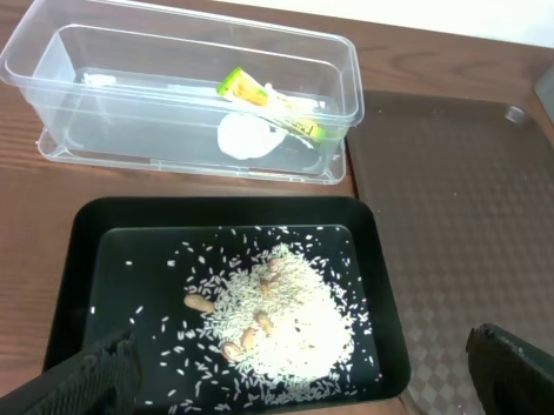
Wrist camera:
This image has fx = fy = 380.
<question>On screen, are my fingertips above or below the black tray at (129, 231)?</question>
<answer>below</answer>
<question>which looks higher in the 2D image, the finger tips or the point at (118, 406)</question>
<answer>the finger tips</answer>
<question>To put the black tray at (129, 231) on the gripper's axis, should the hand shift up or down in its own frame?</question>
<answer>down</answer>
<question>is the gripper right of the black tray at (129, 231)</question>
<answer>yep</answer>
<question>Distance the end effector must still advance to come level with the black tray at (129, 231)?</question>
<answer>25 cm</answer>
